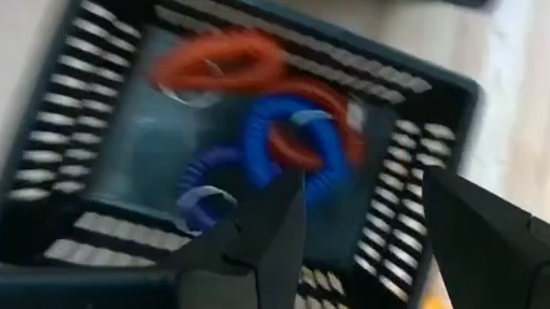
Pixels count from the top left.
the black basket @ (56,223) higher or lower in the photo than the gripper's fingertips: Lower.
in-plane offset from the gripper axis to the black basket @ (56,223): 112 mm to the left and 37 mm down.
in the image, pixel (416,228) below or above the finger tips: Below.
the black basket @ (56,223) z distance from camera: 151 mm.
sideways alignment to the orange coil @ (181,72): 72 mm to the left.
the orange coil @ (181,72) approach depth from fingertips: 72 mm.
